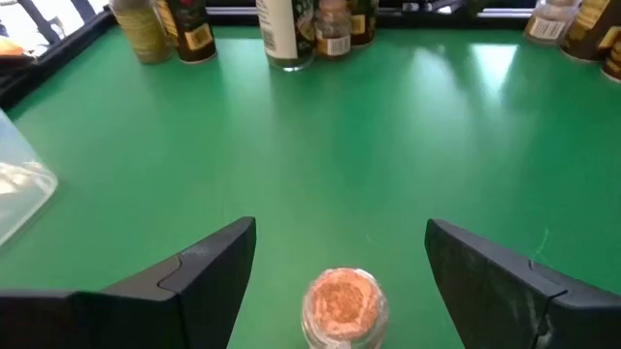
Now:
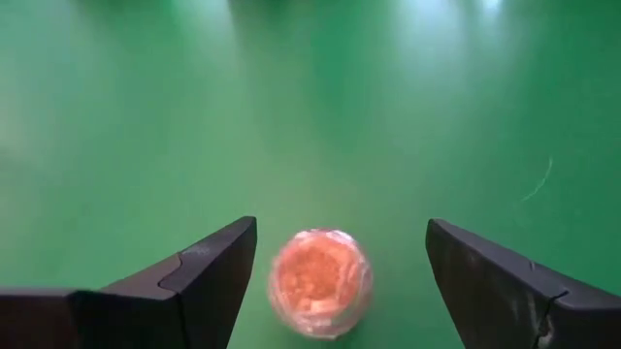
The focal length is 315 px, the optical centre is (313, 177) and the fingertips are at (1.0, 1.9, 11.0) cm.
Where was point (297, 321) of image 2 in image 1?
[325, 340]
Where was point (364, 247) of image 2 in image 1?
[382, 285]
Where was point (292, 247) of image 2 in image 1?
[323, 278]
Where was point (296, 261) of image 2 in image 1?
[326, 289]
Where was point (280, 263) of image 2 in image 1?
[314, 291]
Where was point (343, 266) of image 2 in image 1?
[366, 296]
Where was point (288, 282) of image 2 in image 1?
[319, 307]
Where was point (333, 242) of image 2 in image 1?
[358, 276]
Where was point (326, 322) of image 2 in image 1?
[350, 342]
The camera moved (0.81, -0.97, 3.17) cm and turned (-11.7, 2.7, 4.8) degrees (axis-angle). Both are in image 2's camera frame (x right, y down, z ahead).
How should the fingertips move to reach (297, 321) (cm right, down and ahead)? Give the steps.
In image 1: (325, 340)
Lens distortion: small
Corrected for the turn = (325, 340) rotated by (11.7, -2.7, -4.8) degrees = (320, 264)
Parallax in y = 264 - 321 = -57 px
Pixels from centre = 264 - 177 = 87 px
Depth = (focal length × move down - pixels from centre × move ahead) / parallax = (315 × (-0.97) - 87 × 3.17) / (-57) = (-305.55 - 275.79) / (-57) = -581.34 / (-57) = 10.2 cm
Right of the camera = (x - centre x) × depth / focal length = (297 - 313) × 10.2 / 315 = -0.5 cm
Down from the camera = (y - centre y) × depth / focal length = (321 - 177) × 10.2 / 315 = 4.7 cm
From the fingertips = (right, down, depth) - fingertips = (-0.5, 4.7, 10.2) - (1.0, 1.9, 11.0) = (-1.5, 2.8, -0.8) cm
Would closing now pinch that exact spot? no
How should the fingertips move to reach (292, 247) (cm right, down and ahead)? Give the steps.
In image 1: (323, 278)
Lens distortion: small
Corrected for the turn = (323, 278) rotated by (11.7, -2.7, -4.8) degrees = (313, 210)
Parallax in y = 210 - 247 = -37 px
Pixels from centre = 210 - 177 = 33 px
Depth = (focal length × move down - pixels from centre × move ahead) / parallax = (315 × (-0.97) - 33 × 3.17) / (-37) = (-305.55 - 104.61) / (-37) = -410.16 / (-37) = 11.1 cm
Right of the camera = (x - centre x) × depth / focal length = (292 - 313) × 11.1 / 315 = -0.7 cm
Down from the camera = (y - centre y) × depth / focal length = (247 - 177) × 11.1 / 315 = 2.5 cm
From the fingertips = (right, down, depth) - fingertips = (-0.7, 2.5, 11.1) - (1.0, 1.9, 11.0) = (-1.7, 0.6, 0.1) cm
Would closing now pinch that exact spot? yes
